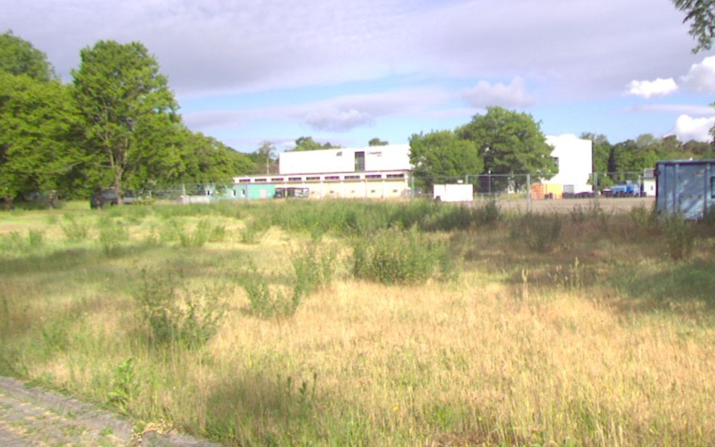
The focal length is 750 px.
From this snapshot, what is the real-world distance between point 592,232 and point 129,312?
33.1 feet

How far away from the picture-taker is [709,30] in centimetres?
803

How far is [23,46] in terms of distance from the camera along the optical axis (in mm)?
82030

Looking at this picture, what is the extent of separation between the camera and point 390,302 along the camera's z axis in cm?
972

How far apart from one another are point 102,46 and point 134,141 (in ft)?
24.0

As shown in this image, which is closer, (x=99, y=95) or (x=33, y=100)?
(x=99, y=95)

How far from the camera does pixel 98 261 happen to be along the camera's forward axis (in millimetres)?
17385

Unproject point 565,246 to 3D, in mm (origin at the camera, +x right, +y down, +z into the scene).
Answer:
(4201, 465, 14754)

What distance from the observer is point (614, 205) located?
1704cm

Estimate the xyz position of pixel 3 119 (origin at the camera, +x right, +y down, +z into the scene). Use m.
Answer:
(-26.91, -7.97, 62.24)

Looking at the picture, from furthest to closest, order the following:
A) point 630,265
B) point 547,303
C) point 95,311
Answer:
1. point 630,265
2. point 95,311
3. point 547,303

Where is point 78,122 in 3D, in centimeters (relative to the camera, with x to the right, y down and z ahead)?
(-1710, -622, 4959)

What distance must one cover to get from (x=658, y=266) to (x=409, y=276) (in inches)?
154

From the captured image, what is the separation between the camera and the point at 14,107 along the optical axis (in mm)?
60653

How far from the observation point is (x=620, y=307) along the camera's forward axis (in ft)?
26.1

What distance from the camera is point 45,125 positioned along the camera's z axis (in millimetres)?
60208

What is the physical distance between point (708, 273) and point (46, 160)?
5946 centimetres

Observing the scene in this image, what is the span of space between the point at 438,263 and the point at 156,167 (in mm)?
44215

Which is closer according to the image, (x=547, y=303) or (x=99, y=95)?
(x=547, y=303)

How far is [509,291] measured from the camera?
31.5 ft

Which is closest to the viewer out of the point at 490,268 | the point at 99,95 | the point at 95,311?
the point at 95,311

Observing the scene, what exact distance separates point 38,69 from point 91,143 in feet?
95.9

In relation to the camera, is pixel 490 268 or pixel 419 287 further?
pixel 490 268
